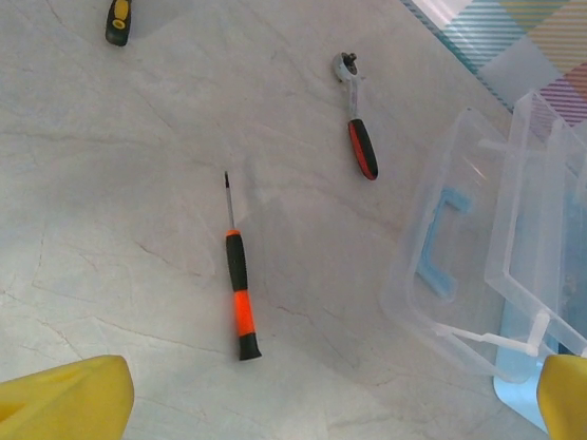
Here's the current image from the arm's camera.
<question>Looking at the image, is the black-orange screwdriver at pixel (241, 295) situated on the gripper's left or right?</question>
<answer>left</answer>
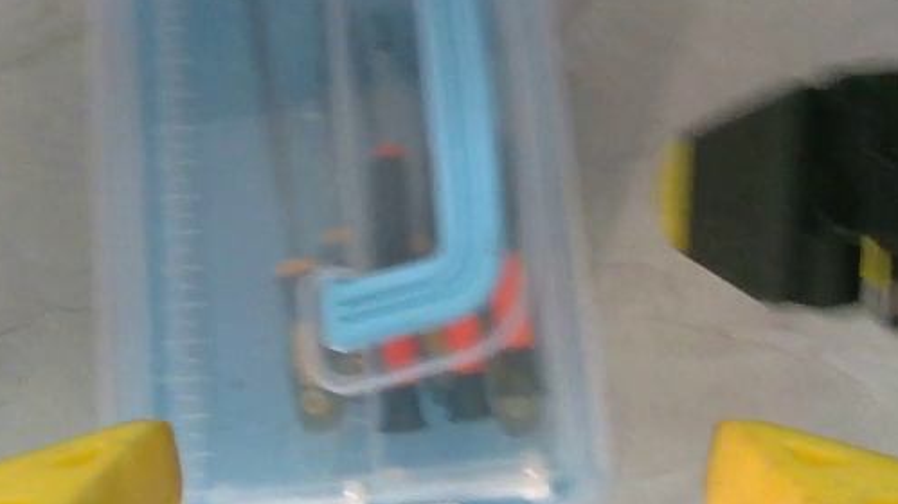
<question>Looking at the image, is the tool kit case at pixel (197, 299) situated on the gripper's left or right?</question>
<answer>left</answer>
